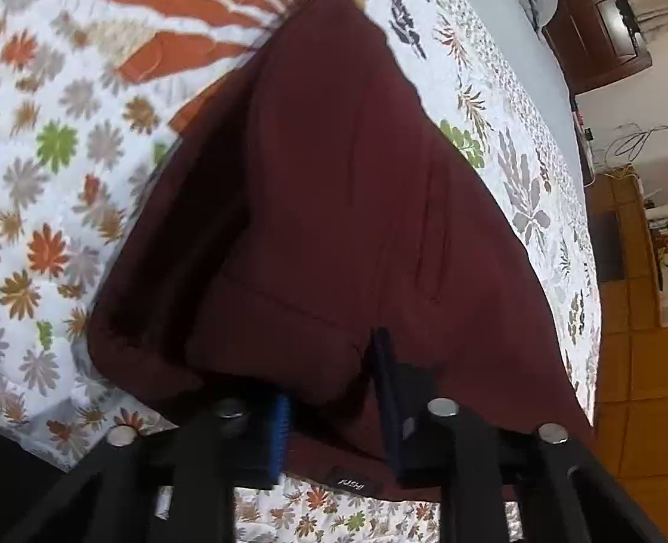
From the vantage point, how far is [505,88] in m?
0.494

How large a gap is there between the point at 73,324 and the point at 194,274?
42 millimetres

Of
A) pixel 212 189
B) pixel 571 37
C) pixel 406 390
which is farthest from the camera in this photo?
pixel 571 37

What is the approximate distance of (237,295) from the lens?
8.9cm

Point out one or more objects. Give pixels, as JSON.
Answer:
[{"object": "flowered quilt", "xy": [8, 107]}]

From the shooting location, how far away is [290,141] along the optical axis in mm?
124

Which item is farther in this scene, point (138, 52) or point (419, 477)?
point (138, 52)

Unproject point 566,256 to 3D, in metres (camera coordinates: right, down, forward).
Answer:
(0.396, -0.018, 0.536)

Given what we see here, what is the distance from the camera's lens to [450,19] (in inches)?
15.36

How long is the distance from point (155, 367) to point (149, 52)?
0.104 metres

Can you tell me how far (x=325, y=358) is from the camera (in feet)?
0.322

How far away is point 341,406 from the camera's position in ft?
0.356

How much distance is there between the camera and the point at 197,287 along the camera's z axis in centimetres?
10.2

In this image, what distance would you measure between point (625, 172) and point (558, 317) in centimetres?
232.7

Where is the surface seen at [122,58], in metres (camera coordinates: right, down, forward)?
(-0.071, -0.069, 0.092)

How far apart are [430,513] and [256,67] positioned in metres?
0.290

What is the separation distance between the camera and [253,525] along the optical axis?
0.429 feet

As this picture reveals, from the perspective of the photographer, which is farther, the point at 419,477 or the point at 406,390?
the point at 406,390
